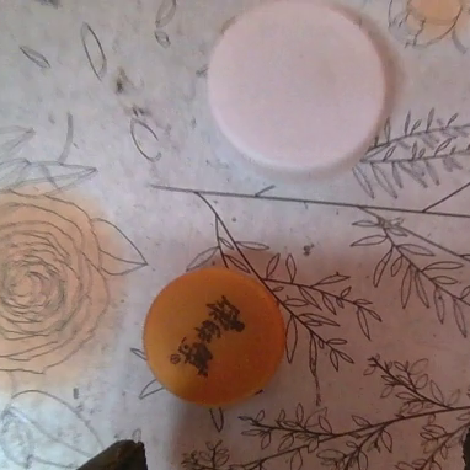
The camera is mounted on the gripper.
Q1. Measuring distance in pixels from the image's bottom edge, which of the flat white cap near column 295, row 83 or the round orange cap near column 215, row 340 is closer?
A1. the round orange cap

Q2. If objects are stored in an array ordered by image column, with index 0 at the left, which gets the last index: the round orange cap near column 215, row 340 or the flat white cap near column 295, row 83?
A2. the flat white cap

Q3. On a slide of this picture viewed from its printed side, which way from the round orange cap near column 215, row 340 is the flat white cap near column 295, row 83, left or right?
A3. right

